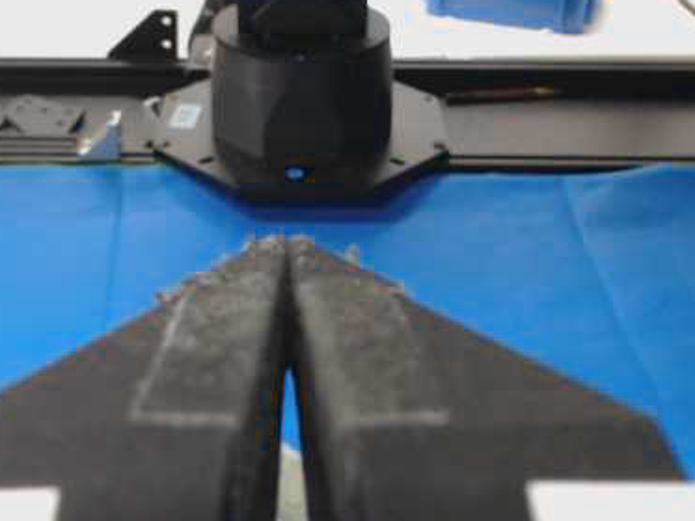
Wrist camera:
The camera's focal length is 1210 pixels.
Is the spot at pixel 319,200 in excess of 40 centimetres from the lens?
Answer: Yep
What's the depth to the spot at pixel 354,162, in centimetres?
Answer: 75 centimetres
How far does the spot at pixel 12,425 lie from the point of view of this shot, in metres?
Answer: 0.09 metres
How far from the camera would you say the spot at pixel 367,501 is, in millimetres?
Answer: 84 millimetres
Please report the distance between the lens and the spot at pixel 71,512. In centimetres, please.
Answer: 8 centimetres
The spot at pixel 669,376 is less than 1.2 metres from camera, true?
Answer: Yep
